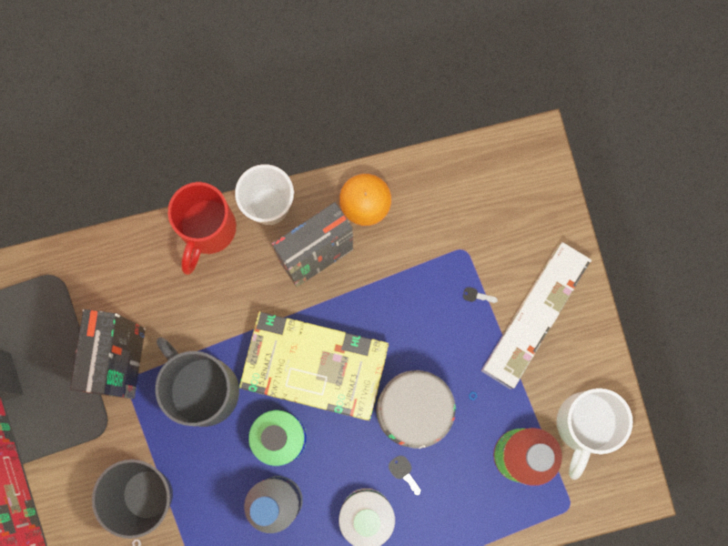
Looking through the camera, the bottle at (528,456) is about 1.32 meters away.
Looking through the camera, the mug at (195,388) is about 1.51 meters away.
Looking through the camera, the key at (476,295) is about 1.53 meters away.
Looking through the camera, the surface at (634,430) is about 1.51 meters away.
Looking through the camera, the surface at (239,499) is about 1.49 meters away.
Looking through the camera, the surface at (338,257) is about 1.51 meters away.
